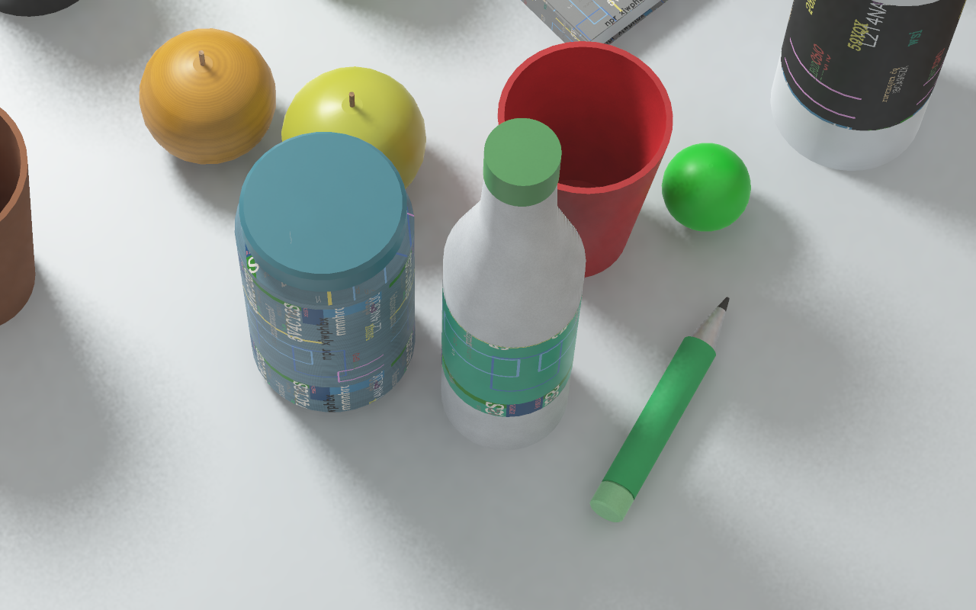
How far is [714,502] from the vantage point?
3.720ft

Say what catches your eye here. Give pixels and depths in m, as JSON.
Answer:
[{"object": "jar", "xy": [328, 271], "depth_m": 1.024}, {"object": "bottle", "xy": [512, 296], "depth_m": 1.007}]

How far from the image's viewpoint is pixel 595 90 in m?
1.138

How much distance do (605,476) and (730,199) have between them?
0.483 ft

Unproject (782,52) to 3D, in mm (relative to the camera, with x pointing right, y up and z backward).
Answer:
(142, 122, -1185)

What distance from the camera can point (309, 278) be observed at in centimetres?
102.4

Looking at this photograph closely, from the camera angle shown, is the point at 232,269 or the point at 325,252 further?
the point at 232,269

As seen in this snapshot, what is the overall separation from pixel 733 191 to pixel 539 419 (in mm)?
147

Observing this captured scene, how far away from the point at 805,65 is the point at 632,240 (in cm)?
12.0

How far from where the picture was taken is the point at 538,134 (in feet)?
3.120

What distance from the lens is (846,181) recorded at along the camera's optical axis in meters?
1.209

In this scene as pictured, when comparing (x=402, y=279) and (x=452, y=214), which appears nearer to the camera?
(x=402, y=279)

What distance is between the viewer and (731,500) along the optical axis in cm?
113.5

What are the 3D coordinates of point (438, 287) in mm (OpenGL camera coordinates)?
(-24, 9, -1178)

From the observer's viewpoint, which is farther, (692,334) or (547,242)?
(692,334)

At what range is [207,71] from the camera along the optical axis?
115.7cm

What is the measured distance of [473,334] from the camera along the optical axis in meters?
1.040

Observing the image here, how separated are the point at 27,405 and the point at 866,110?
0.418 metres
